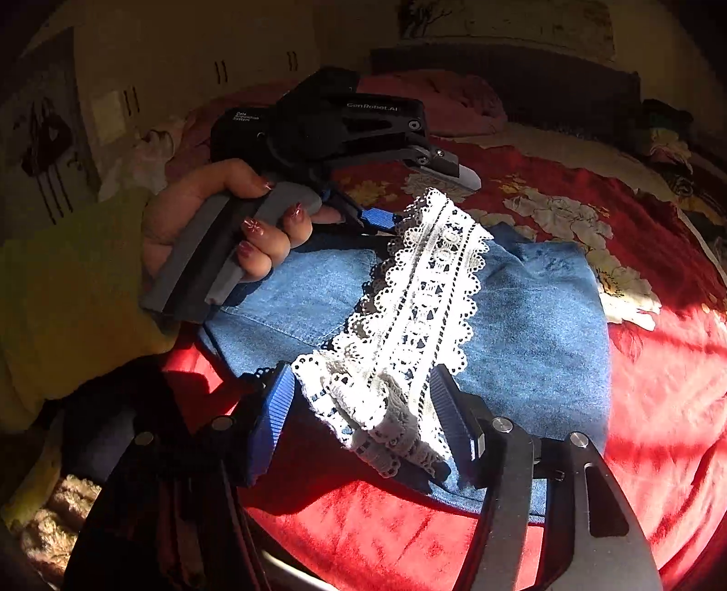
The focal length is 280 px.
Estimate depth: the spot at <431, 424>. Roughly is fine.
~0.13 m
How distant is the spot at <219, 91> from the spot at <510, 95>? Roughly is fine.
~2.16 m
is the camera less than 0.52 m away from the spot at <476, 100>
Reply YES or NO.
NO
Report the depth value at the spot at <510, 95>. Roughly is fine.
~1.32 m
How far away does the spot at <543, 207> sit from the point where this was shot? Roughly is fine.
~0.32 m
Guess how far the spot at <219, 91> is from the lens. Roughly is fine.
~1.59 m
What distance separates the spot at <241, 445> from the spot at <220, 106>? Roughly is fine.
~0.90 m
